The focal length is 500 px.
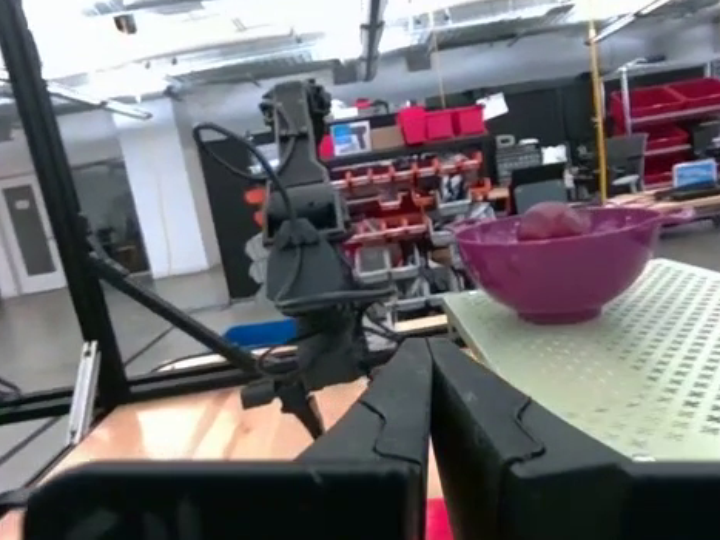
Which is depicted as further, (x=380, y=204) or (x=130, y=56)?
(x=130, y=56)

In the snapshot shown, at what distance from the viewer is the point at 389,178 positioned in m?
2.392

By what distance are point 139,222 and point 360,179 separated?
400.6 cm

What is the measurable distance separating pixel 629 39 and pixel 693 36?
65.2 centimetres

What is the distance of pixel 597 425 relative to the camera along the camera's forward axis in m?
0.230

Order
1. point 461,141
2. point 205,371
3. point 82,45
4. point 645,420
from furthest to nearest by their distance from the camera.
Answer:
point 82,45, point 461,141, point 205,371, point 645,420

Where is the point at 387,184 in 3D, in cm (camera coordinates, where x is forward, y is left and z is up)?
(241.9, -13.8, 41.8)

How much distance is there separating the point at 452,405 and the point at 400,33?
17.837 feet

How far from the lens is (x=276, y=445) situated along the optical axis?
58.0 centimetres

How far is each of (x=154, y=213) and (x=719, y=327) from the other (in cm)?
586.3

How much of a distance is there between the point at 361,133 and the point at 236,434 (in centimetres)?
194.7

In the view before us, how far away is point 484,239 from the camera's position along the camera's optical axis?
429 mm

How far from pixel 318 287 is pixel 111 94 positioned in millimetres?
5691

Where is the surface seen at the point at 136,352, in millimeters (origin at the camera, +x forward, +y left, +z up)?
(4019, 1789, -662)

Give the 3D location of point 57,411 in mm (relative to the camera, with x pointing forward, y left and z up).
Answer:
(788, 474, -222)

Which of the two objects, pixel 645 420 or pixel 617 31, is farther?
pixel 617 31

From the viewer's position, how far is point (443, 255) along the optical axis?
2485 mm

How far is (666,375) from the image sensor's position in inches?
10.40

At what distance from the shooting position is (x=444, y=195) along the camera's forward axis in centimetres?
235.0

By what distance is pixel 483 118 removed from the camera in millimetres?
2337

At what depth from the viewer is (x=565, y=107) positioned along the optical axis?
16.160 ft

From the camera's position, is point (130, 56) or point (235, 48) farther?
point (235, 48)

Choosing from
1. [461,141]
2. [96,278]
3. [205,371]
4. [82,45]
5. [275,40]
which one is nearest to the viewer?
[96,278]
